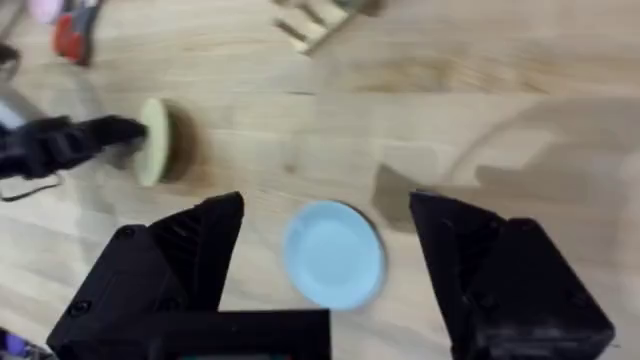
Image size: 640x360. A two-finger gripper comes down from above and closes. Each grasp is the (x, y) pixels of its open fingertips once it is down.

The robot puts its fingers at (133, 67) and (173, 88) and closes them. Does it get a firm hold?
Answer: No

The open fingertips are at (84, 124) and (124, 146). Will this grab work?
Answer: Yes

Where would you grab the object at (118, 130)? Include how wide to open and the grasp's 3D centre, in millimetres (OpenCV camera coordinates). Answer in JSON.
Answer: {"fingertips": [[99, 103], [114, 168]], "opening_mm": 87, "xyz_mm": [-276, -50, 463]}

